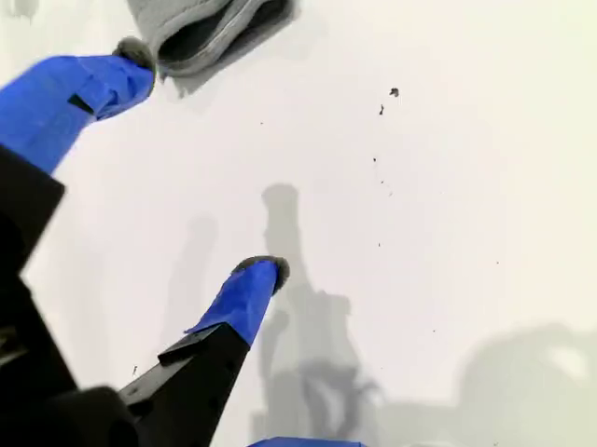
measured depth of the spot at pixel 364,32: 17.7 cm
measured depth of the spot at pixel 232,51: 20.9 cm
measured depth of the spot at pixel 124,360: 22.9 cm
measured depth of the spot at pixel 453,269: 15.5 cm
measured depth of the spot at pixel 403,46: 16.9 cm
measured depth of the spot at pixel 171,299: 21.9 cm
